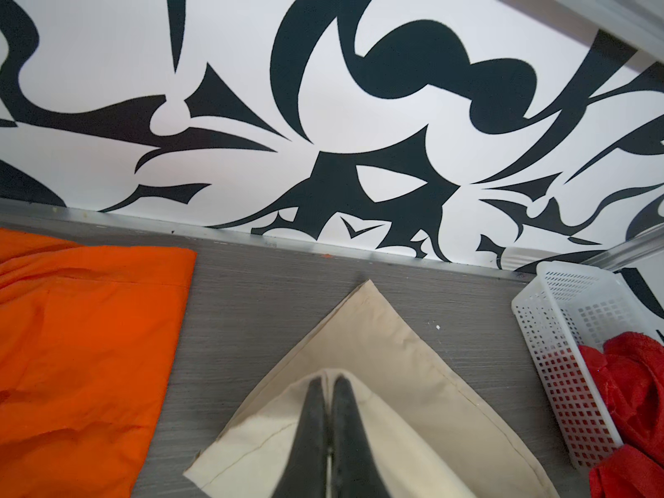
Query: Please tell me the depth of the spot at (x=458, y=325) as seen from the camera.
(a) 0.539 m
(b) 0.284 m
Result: a
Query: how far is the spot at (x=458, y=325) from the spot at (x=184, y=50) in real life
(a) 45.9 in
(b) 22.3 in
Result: b
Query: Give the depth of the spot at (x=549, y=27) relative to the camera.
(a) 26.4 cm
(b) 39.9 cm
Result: a
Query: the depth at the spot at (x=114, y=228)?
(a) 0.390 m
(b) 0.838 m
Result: a
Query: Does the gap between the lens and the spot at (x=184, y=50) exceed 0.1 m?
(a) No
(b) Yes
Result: b
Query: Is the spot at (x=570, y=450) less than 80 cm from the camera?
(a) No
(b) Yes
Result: b
